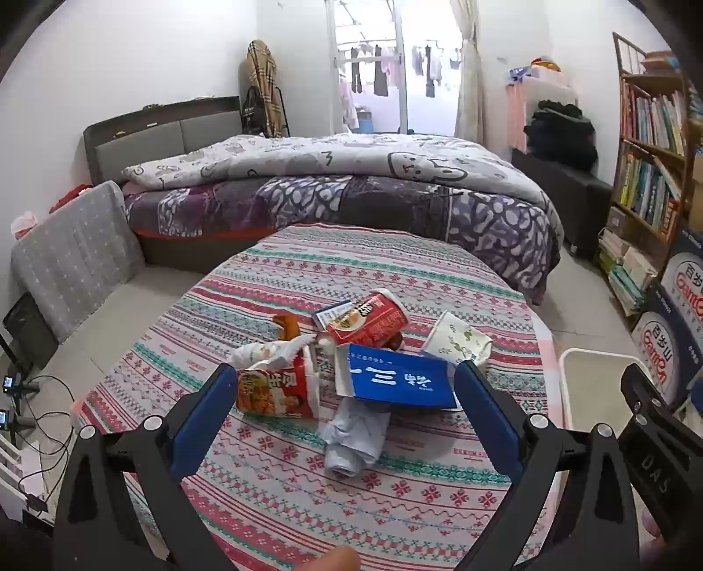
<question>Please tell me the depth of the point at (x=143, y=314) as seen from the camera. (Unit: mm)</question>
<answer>849 mm</answer>
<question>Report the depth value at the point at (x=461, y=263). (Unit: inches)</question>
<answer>19.3 in</answer>
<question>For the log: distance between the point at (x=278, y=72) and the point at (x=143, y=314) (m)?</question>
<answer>2.750 m</answer>
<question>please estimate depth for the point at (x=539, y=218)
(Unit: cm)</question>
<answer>51.2 cm</answer>
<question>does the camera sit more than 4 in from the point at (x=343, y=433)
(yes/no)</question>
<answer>yes</answer>
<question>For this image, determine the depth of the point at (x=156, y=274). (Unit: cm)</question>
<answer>107.4 cm</answer>
